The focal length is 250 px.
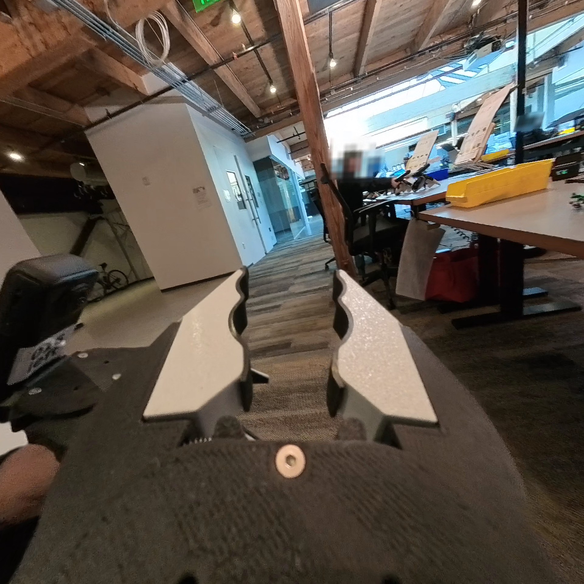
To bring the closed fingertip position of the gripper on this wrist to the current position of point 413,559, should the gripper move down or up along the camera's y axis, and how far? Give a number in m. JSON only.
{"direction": "down", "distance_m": 0.057}

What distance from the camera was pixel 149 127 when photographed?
4120 millimetres

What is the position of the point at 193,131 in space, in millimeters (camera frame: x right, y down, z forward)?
(-1640, -2674, 4084)

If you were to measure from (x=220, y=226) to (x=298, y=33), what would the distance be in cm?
306.1

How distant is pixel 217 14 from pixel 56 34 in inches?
78.18

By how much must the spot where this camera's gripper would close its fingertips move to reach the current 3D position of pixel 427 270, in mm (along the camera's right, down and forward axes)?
(828, -116, 1341)

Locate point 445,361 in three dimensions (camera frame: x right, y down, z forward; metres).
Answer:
(0.740, 0.333, 1.179)

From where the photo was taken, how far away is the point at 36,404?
0.147m

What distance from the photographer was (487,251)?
1400mm

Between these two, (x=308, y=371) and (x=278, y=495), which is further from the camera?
(x=308, y=371)

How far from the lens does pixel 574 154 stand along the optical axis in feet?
3.290

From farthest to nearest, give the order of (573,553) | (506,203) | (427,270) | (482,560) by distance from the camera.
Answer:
1. (427,270)
2. (506,203)
3. (573,553)
4. (482,560)

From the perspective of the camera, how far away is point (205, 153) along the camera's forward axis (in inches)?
167.94

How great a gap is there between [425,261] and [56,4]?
3431 millimetres

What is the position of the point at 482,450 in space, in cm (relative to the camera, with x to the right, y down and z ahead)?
(4.3, 3.6, 5.6)

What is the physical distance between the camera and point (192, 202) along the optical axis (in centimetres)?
448.4

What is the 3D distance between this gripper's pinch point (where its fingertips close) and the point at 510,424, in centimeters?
111.2

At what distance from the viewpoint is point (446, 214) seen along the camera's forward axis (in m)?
1.038

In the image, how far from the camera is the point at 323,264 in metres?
3.593

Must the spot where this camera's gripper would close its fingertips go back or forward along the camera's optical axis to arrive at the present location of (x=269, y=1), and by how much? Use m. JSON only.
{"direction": "forward", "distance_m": 3.093}

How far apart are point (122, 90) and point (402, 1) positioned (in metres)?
4.780

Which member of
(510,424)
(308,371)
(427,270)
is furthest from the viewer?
(427,270)

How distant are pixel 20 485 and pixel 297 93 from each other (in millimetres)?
2774

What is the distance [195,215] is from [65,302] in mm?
4915

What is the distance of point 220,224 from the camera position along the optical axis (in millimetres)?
4583

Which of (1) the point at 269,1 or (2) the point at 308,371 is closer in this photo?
(2) the point at 308,371

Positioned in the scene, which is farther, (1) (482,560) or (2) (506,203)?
(2) (506,203)
